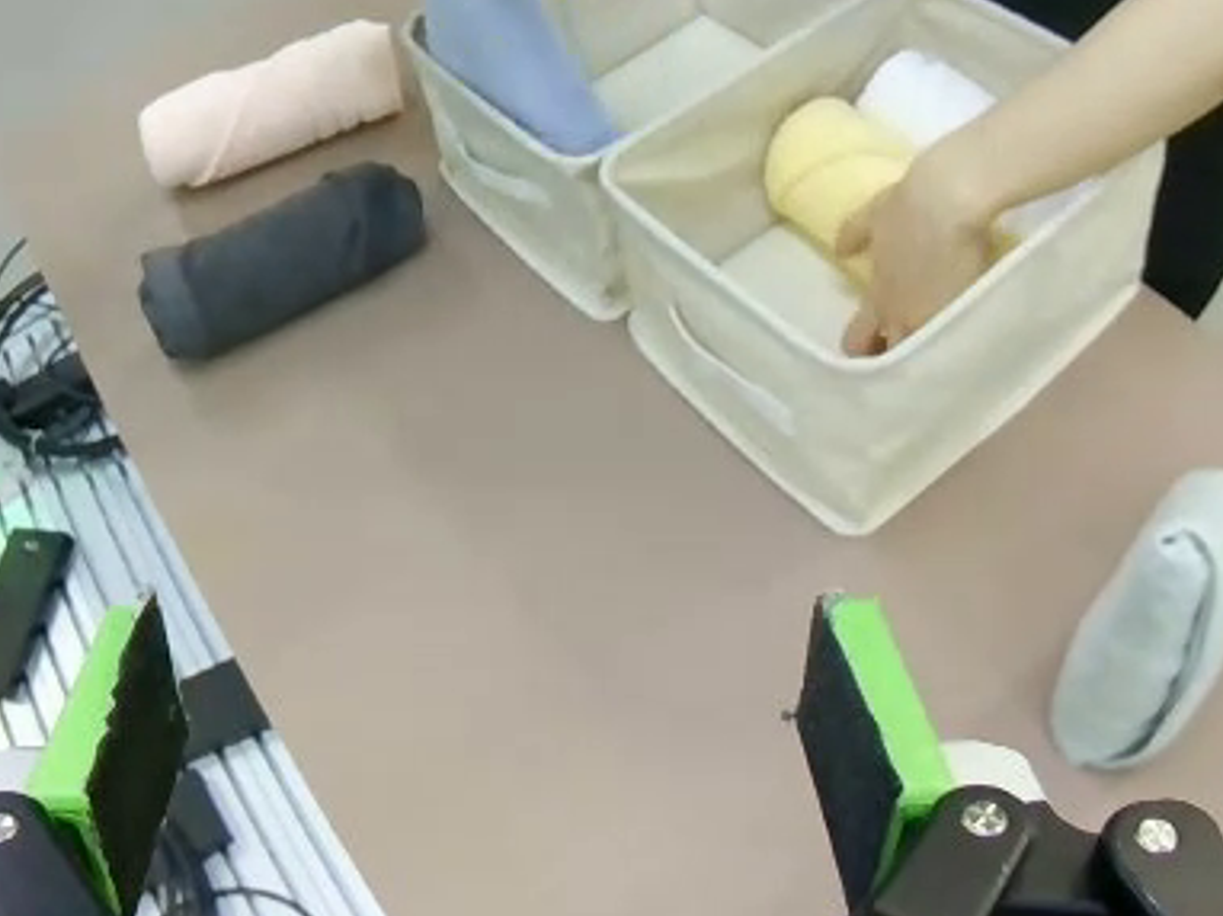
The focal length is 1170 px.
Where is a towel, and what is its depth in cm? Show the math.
Location: (219, 293)
Edges: (147, 321), (420, 201)
Span in the image = sqrt((420 - 147)^2 + (321 - 201)^2) = 298 px
Actual span ≈ 20.8 cm
Distance from the camera = focal length * actual span / span in the image = 1170 * 20.8 / 298 = 81.7 cm
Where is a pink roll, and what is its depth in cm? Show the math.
Location: (219, 126)
Edges: (254, 61), (289, 151)
Span in the image = sqrt((289 - 254)^2 + (151 - 61)^2) = 97 px
Actual span ≈ 7.8 cm
Distance from the camera = focal length * actual span / span in the image = 1170 * 7.8 / 97 = 94.1 cm
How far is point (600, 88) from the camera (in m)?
0.909
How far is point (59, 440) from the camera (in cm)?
98.8
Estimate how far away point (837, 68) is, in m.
0.718
